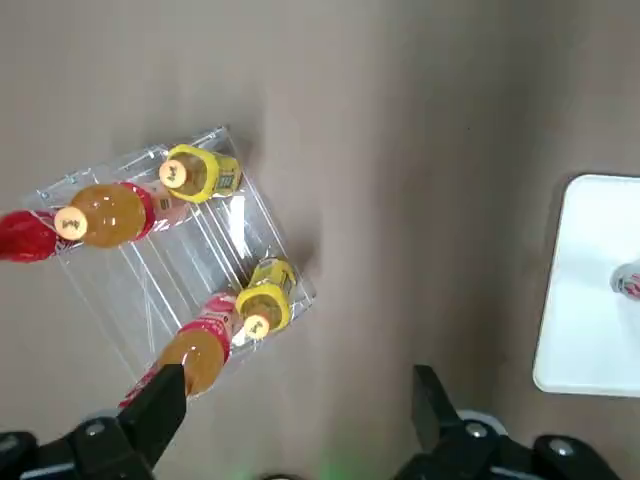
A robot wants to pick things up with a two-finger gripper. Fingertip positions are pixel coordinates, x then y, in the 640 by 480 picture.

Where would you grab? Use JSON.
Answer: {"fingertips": [[176, 139], [186, 208]]}

